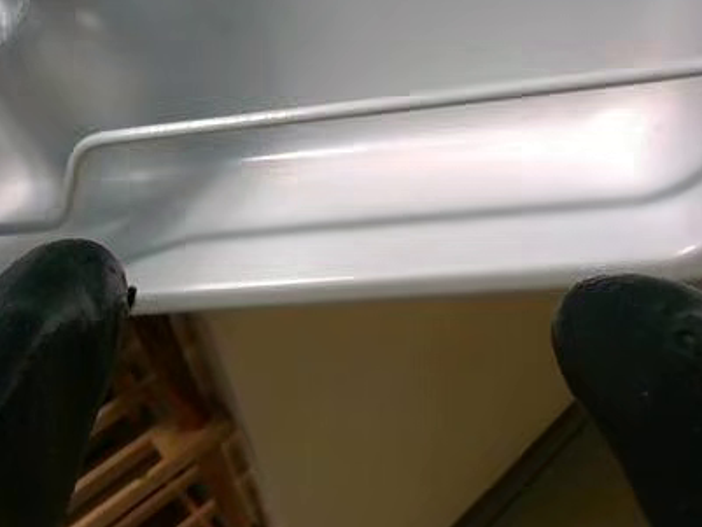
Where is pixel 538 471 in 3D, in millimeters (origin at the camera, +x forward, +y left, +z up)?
(919, -233, -259)

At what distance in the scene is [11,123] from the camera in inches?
9.82

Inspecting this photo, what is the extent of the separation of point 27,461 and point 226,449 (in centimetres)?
49.4

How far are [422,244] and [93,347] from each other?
14.3 cm

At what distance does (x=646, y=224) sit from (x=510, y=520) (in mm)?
767

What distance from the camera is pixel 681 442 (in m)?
0.078

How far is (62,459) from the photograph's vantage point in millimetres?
76

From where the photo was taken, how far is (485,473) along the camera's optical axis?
33.46 inches

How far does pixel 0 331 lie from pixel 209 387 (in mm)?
433

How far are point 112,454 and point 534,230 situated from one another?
1.429ft

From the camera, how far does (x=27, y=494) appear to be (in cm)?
6.8

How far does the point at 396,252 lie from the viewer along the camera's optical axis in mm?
217

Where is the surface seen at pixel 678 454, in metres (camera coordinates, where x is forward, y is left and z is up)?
(0.079, -0.035, -0.020)

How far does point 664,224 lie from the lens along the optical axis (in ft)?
0.687

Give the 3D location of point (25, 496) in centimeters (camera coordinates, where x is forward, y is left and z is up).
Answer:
(6.7, 3.1, -2.2)

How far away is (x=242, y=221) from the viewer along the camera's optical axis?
23.0cm

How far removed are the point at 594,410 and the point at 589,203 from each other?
0.422 ft

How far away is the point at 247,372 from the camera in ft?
1.556
